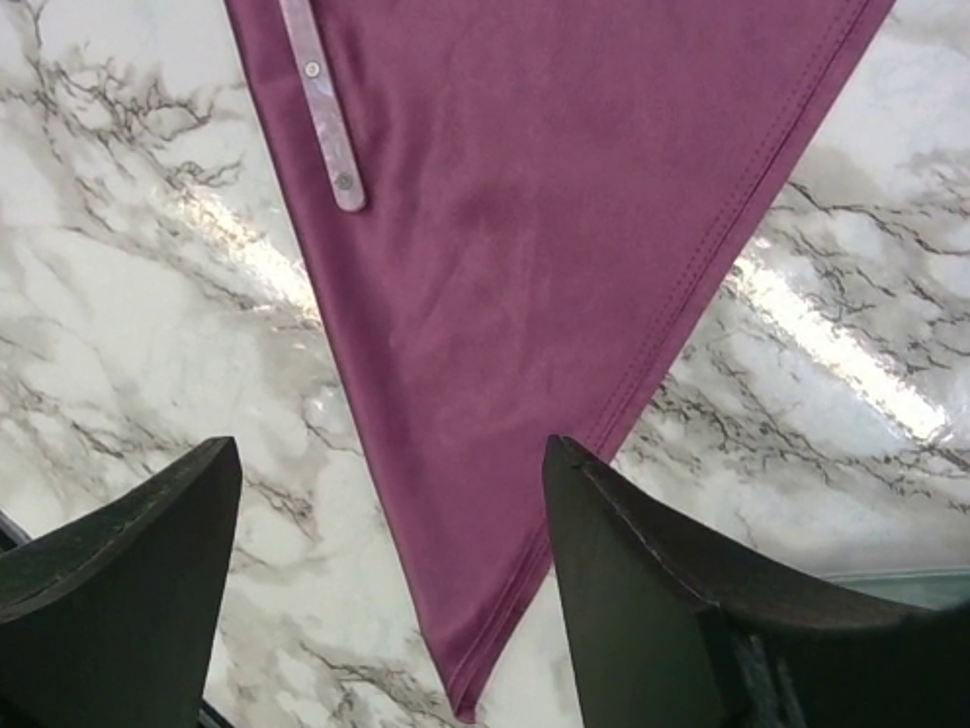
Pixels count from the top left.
Check whether the cloth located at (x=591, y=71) lies right of the TCP. Answer yes or no. Yes
How far in the gripper's pointing direction does the knife lie beyond the fingertips? Report lengths in cm. Approx. 20.8cm.
How much more must the gripper move forward for its fingers to be level with the cloth? Report lengths in cm. About 18.6cm along the axis.
I need to line up with the knife. How far sideways? Report lengths in cm. 3.6cm left, more or less.
